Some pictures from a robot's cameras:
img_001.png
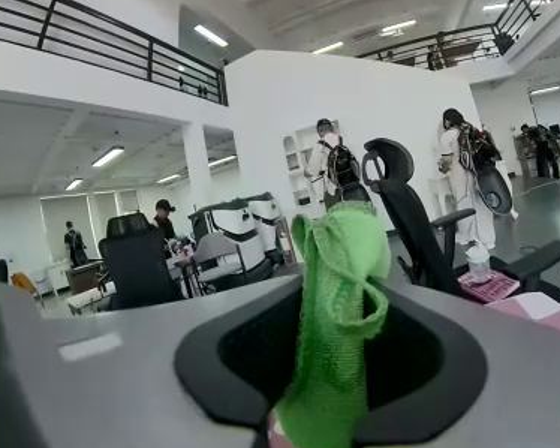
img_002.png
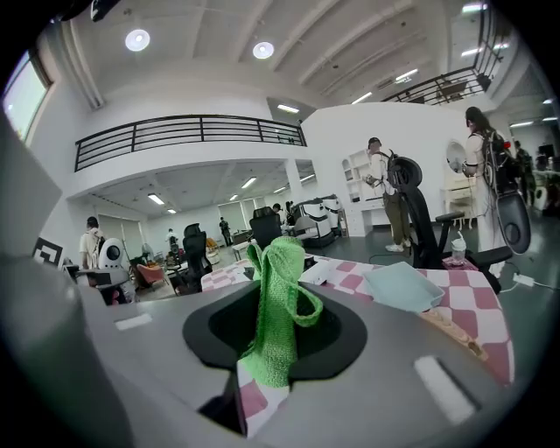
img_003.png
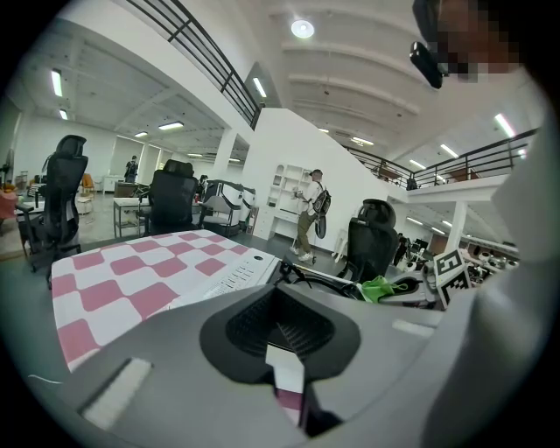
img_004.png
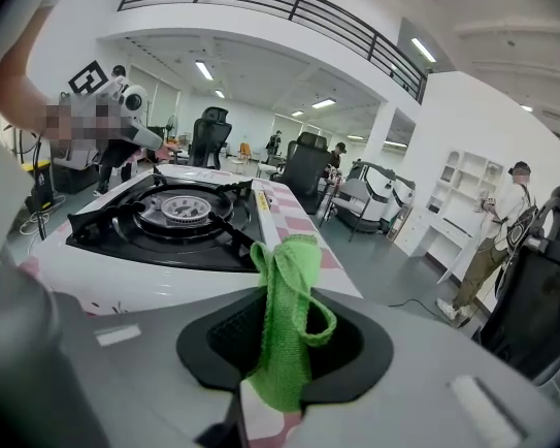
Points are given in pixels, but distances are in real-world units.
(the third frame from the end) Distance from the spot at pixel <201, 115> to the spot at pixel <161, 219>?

5.44m

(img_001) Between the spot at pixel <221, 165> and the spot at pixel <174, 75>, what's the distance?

3.43m

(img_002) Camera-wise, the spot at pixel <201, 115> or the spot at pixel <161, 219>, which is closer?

the spot at pixel <201, 115>

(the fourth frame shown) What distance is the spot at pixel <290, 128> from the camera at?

5.09m

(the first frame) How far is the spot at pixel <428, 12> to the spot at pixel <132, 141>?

9.15m

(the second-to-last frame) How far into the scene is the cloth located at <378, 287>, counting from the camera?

0.22m

